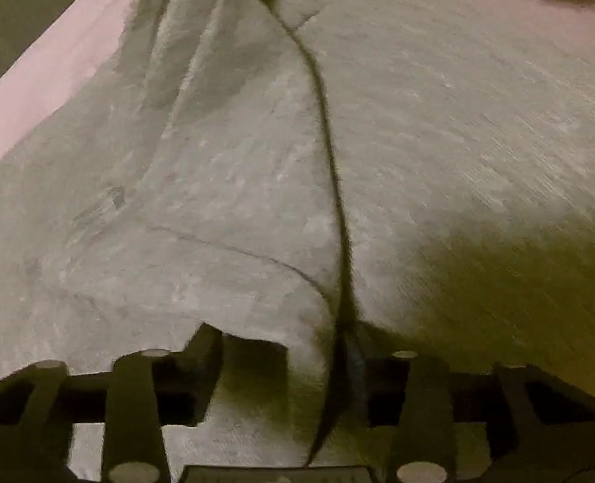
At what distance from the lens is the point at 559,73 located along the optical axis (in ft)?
0.53

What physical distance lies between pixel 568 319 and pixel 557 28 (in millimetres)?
131

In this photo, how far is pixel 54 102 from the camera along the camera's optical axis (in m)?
0.34

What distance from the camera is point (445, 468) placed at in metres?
0.06

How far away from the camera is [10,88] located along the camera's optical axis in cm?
39.7

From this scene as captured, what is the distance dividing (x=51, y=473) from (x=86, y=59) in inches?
14.67

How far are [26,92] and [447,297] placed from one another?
0.40 metres

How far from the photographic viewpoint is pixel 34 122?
341 mm

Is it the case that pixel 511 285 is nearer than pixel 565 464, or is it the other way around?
pixel 565 464

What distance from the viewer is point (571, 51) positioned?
17.3cm

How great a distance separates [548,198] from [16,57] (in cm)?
112.3

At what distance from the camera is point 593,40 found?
0.553ft

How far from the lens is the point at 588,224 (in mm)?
139

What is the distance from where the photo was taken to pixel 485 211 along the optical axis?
0.15 meters

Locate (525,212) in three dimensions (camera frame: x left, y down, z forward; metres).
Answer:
(-0.076, -0.009, 0.150)

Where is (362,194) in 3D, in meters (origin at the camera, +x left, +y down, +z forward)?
(-0.023, -0.017, 0.173)

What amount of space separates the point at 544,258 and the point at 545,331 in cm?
2.4

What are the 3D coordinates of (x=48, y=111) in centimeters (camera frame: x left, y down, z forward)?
(19.7, -10.2, 33.9)
